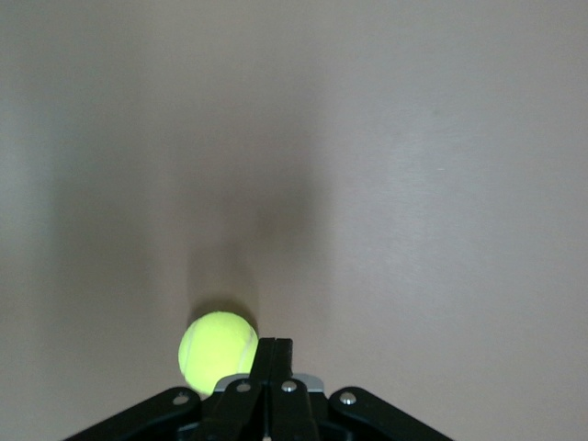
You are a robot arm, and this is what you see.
Q1. Estimate the distance between the camera and the ball at (218, 351). Answer in mm.
A1. approx. 242 mm

Q2. Which sits in front relative to the camera, the surface at (72, 224) or the surface at (529, 162)?
A2. the surface at (529, 162)

Q3. How far would I have to move to get from the ball at (218, 351) to the surface at (529, 162) in a straight line in mm?
A3. approx. 254 mm

Q4. Please tell me the depth of the surface at (238, 260) as seen from the camera. Answer in mm.
A4. approx. 280 mm

Q5. I wonder if the surface at (33, 385) is further away from the camera than the surface at (341, 255). Return a boolean.
A5. true

